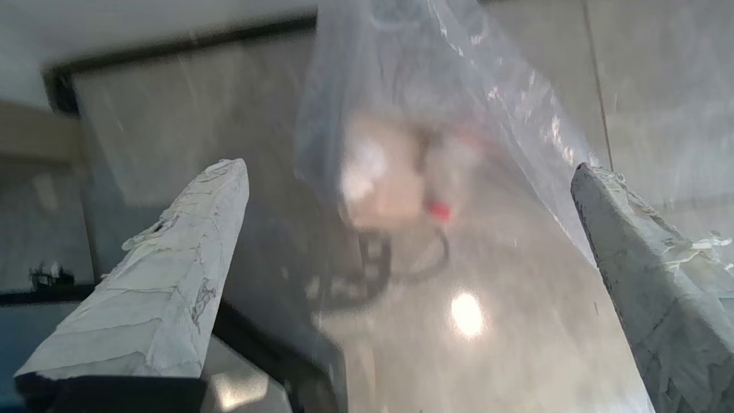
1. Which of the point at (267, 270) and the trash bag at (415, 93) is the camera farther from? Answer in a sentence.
Between the point at (267, 270) and the trash bag at (415, 93), the one lying at greater depth is the point at (267, 270).
